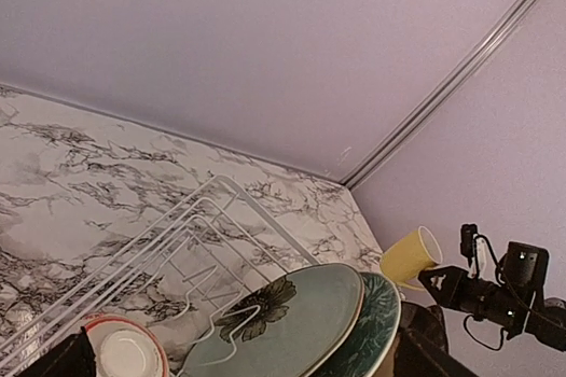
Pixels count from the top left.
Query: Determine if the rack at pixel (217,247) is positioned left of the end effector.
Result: yes
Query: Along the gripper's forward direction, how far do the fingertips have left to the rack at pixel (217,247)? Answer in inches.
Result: 14.0
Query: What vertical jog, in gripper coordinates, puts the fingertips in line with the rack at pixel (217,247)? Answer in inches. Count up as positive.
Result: -8.9
